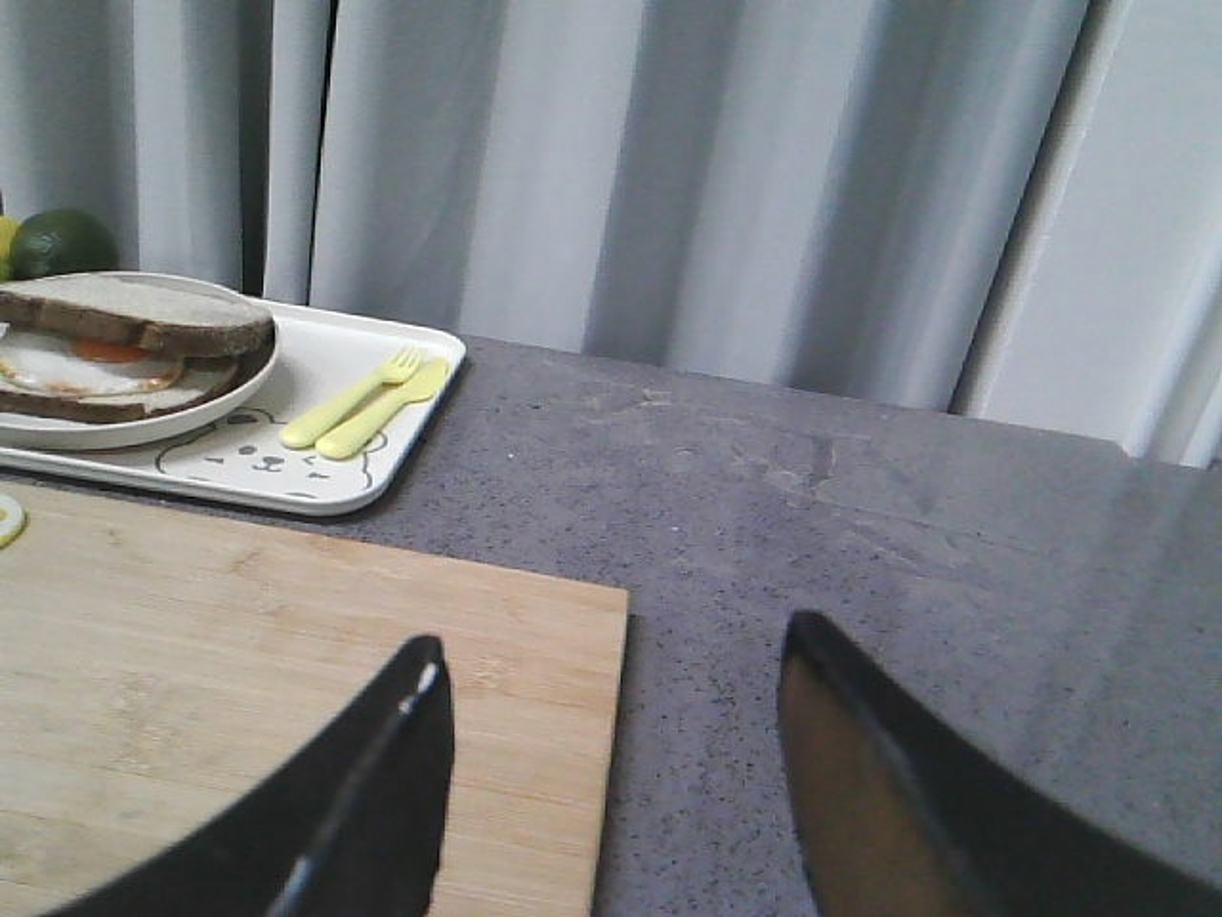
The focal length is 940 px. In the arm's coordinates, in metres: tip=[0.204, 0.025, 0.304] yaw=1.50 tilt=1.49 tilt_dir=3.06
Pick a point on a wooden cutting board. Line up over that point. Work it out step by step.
Wooden cutting board: pixel (180, 648)
Spot straight below the gripper: below the image
Gap right in the image ≈ -0.153 m
Gap up in the image ≈ 0.208 m
Image right, in the arm's axes = (cos(yaw), sin(yaw)) = (cos(1.50), sin(1.50)) = (0.071, 0.997)
Image up, in the arm's axes = (-sin(yaw), cos(yaw)) = (-0.997, 0.071)
Move = gap right * image right + gap up * image up = -0.153 * (0.071, 0.997) + 0.208 * (-0.997, 0.071) = (-0.218, -0.138) m
Goal = tip + move = (0.204, 0.025) + (-0.218, -0.138) = (-0.014, -0.113) m
Distance to move = sqrt((-0.218)^2 + (-0.138)^2) = 0.258 m
Lined up to begin with (within 0.02 m)? 0.258 >= 0.02, so no
